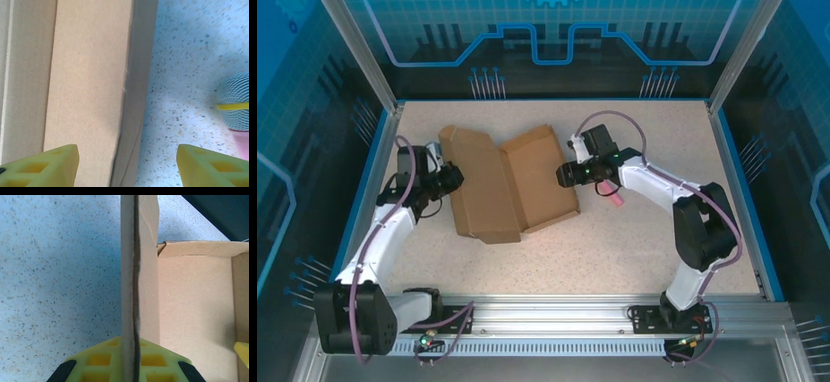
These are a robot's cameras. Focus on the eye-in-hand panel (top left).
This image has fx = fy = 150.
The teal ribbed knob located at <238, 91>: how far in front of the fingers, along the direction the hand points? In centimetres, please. 4.8 centimetres
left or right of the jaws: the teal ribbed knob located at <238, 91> right
